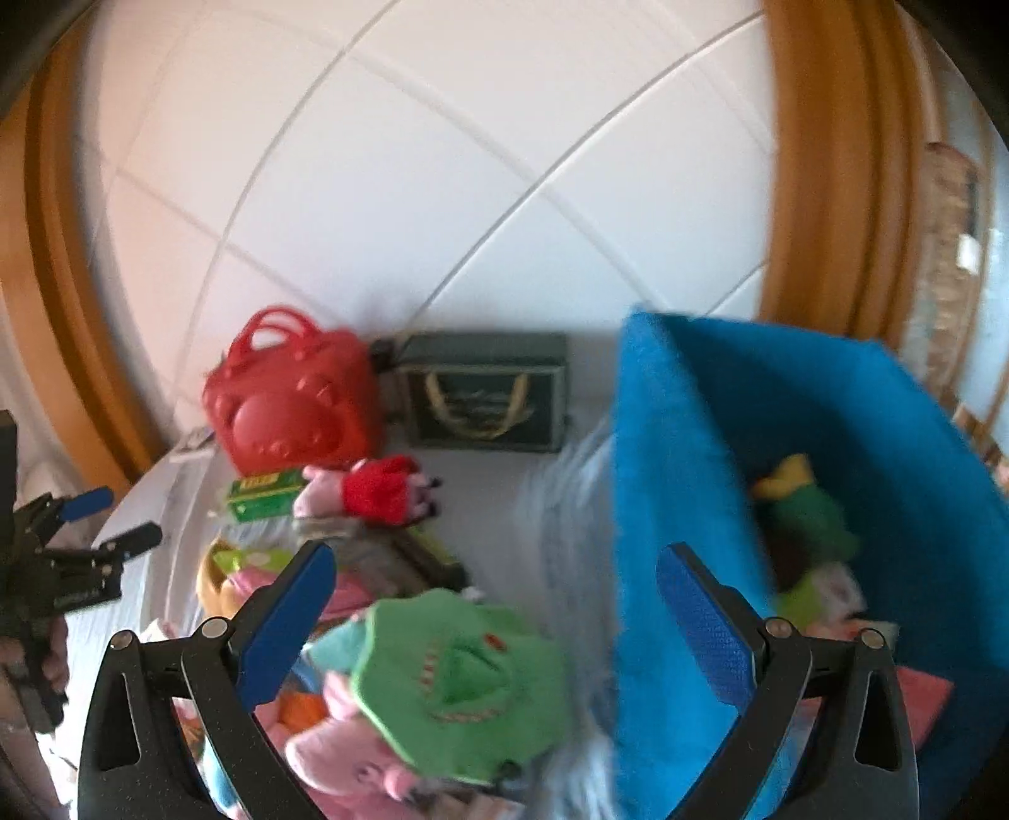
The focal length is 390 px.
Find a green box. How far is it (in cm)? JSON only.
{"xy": [474, 391], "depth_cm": 59.7}
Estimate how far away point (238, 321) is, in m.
0.65
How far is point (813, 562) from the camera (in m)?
0.33
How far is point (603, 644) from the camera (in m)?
0.37
